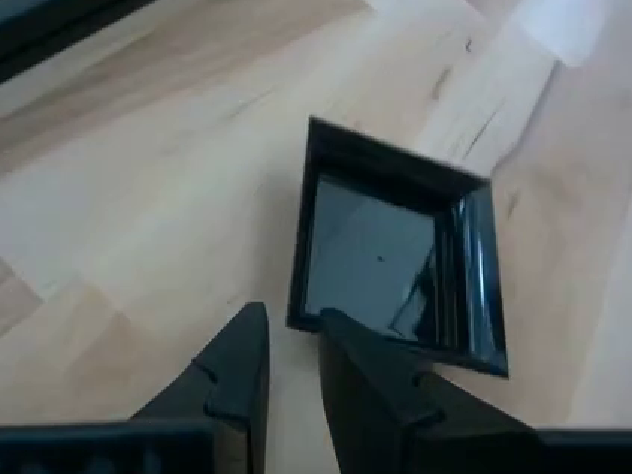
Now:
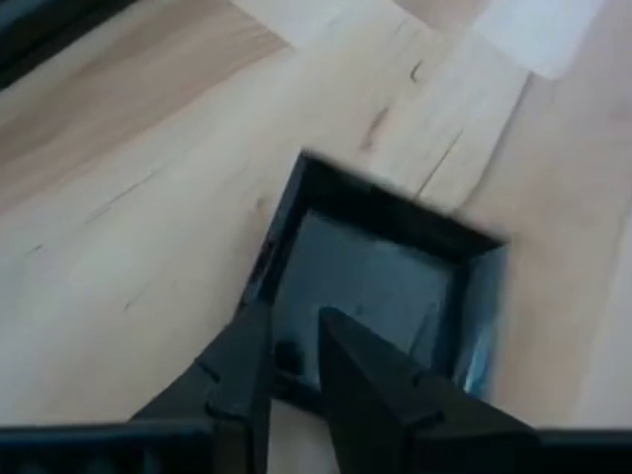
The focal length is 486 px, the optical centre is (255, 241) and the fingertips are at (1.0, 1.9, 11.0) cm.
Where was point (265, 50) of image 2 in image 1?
[351, 8]
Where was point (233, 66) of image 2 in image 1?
[328, 17]
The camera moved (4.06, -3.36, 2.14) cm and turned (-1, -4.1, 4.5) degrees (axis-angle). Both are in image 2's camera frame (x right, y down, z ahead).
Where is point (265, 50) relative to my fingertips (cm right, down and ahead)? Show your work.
Match in image 1: (351, 8)
Lens distortion: small
Without the rotation = (351, 8) rotated by (1, 4.1, -4.5) degrees = (369, -15)
Disparity in x = 369 - 265 = 104 px
Pixels from centre = 369 - 255 = 114 px
Depth = (focal length * move right - pixels from centre * move ahead) / disparity = (486 * 4.06 - 114 * 2.14) / 104 = (1973.16 - 243.96) / 104 = 1729.2 / 104 = 16.6 cm
Right of the camera = (x - centre x) * depth / focal length = (265 - 255) * 16.6 / 486 = 0.3 cm
Down from the camera = (y - centre y) * depth / focal length = (50 - 241) * 16.6 / 486 = -6.5 cm
Offset = (right, down, depth) - fingertips = (0.3, -6.5, 16.6) - (1.0, 1.9, 11.0) = (-0.7, -8.4, 5.6) cm
Would closing now pinch that exact spot? no
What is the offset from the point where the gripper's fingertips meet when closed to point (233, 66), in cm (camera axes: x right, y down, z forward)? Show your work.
Match in image 1: (328, 17)
Lens distortion: small
Without the rotation = (328, 17) rotated by (1, 4.1, -4.5) degrees = (346, -3)
Disparity in x = 346 - 233 = 113 px
Pixels from centre = 346 - 255 = 91 px
Depth = (focal length * move right - pixels from centre * move ahead) / disparity = (486 * 4.06 - 91 * 2.14) / 113 = (1973.16 - 194.74) / 113 = 1778.42 / 113 = 15.7 cm
Right of the camera = (x - centre x) * depth / focal length = (233 - 255) * 15.7 / 486 = -0.7 cm
Down from the camera = (y - centre y) * depth / focal length = (66 - 241) * 15.7 / 486 = -5.7 cm
Offset = (right, down, depth) - fingertips = (-0.7, -5.7, 15.7) - (1.0, 1.9, 11.0) = (-1.7, -7.6, 4.7) cm
Would closing now pinch that exact spot? no
